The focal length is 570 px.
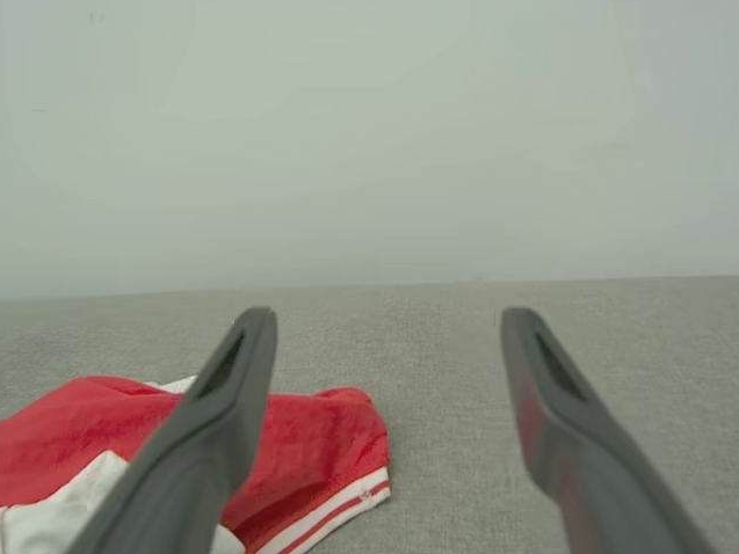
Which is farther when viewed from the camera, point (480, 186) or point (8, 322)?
point (480, 186)

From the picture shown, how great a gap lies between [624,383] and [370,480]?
17.3 centimetres

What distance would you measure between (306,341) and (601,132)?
1.280 feet

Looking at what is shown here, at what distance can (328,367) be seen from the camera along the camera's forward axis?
1.282 feet

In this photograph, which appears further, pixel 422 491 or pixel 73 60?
pixel 73 60

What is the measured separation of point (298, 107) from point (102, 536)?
23.75 inches

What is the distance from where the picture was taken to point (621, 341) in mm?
388

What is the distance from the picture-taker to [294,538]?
0.880 feet

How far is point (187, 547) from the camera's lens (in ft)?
0.220

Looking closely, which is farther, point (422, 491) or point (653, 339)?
point (653, 339)

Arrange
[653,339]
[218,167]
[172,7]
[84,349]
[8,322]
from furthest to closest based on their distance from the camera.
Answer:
[218,167], [172,7], [8,322], [84,349], [653,339]

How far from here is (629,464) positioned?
2.80 inches

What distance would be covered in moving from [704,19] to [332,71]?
1.205ft

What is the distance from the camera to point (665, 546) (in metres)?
0.061

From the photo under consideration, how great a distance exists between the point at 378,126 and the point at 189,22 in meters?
0.225

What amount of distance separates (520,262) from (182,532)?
64.1 centimetres

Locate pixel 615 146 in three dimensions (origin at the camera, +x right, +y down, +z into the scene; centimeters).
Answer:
(26.1, -13.9, 59.6)

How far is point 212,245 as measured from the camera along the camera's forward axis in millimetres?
720

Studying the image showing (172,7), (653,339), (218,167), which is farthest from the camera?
(218,167)

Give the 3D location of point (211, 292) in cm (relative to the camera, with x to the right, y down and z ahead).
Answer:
(-14.9, 1.5, 53.8)

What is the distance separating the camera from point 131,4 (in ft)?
1.964

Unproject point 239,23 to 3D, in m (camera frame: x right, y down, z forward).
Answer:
(-0.135, -0.263, 0.592)

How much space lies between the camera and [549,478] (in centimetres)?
8.1
